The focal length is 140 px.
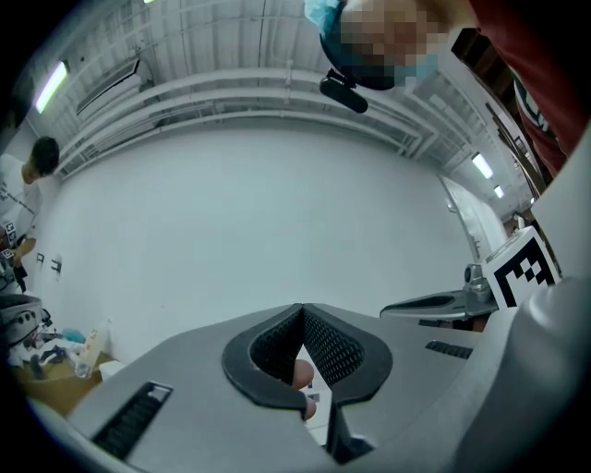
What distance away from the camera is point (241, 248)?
2.097 feet

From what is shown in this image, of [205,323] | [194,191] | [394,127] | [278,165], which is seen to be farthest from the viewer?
[394,127]

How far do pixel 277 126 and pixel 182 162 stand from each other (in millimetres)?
881

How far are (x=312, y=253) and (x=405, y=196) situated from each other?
98.0 cm

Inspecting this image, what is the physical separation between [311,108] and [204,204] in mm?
1310

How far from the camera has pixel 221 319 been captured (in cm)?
50.3

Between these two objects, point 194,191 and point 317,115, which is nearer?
point 194,191

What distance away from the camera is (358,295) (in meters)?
0.615

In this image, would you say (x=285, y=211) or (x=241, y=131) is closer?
(x=285, y=211)

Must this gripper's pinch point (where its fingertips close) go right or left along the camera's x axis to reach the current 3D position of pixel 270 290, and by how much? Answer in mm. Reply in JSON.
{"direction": "left", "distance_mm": 123}

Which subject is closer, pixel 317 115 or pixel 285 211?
pixel 285 211

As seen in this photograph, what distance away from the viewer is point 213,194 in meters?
0.733

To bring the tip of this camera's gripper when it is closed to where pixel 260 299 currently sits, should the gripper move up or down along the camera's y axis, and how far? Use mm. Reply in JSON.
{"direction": "down", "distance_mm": 226}

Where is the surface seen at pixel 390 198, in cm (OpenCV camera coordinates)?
(70.8, -28.1, 92.0)

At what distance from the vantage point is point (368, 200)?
0.874 metres

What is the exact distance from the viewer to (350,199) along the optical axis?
851mm

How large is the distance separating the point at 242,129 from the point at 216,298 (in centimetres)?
132.8

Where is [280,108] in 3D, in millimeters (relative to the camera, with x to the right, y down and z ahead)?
(-146, -1152, 1004)

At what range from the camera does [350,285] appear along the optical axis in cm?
63.1

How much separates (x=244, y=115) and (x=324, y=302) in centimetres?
150.1

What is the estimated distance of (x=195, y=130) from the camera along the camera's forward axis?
0.981 metres

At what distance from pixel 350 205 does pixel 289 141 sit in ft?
2.386

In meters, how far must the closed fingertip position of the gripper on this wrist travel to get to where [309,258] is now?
0.560

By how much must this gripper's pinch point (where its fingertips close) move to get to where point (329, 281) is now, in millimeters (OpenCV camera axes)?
(147, 164, 520)

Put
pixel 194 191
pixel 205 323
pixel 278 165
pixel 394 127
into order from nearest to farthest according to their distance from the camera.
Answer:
pixel 205 323, pixel 194 191, pixel 278 165, pixel 394 127

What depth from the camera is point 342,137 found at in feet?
3.851

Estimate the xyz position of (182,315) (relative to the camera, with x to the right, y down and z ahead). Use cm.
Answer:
(-51.6, 36.4, 47.5)
